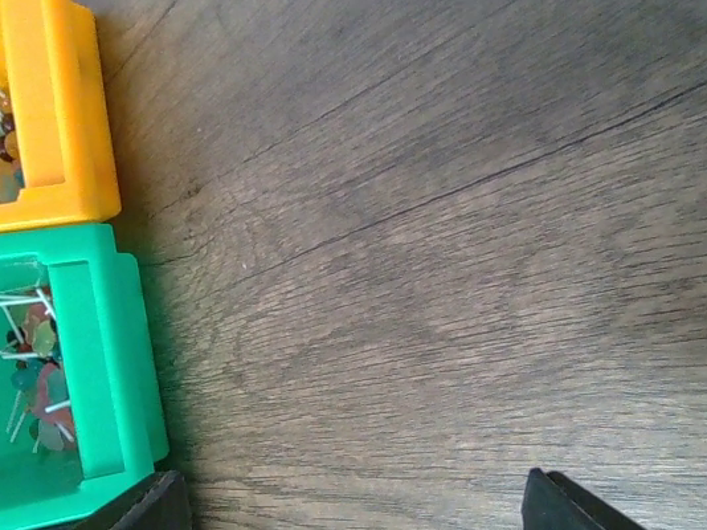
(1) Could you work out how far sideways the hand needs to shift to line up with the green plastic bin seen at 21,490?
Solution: Left by 15.0 centimetres
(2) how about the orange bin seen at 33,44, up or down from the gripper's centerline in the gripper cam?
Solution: Up
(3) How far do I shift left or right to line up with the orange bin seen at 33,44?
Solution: Left by 13.5 centimetres
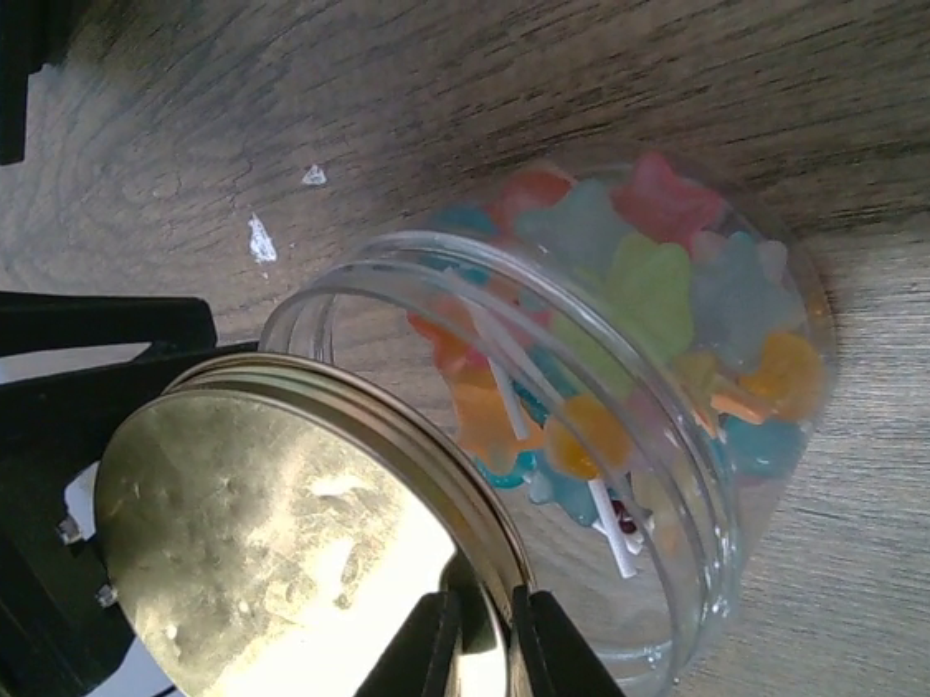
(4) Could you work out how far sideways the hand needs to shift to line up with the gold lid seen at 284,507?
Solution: Left by 3.2 centimetres
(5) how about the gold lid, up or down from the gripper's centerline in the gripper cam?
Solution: Up
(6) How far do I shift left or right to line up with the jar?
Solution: Right by 1.7 centimetres
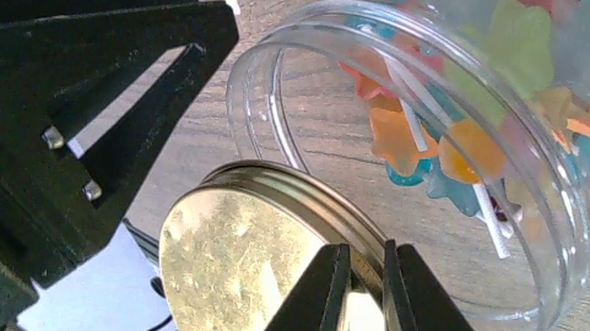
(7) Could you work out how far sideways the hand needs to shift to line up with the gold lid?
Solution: Left by 2.8 centimetres
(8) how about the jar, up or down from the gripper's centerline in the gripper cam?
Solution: Up
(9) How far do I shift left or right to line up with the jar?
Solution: Right by 1.9 centimetres
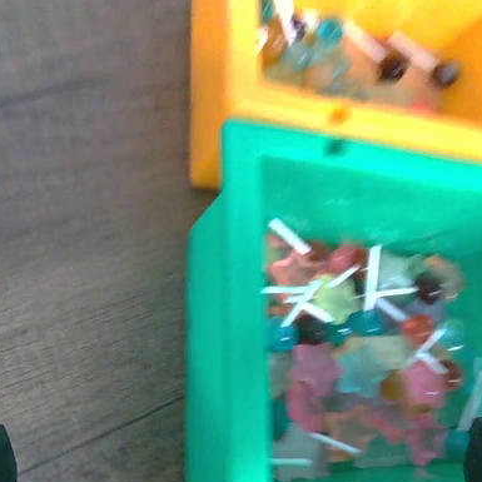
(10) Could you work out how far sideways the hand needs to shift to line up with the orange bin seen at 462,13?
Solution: Right by 11.3 centimetres
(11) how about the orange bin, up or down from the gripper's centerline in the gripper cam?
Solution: Up
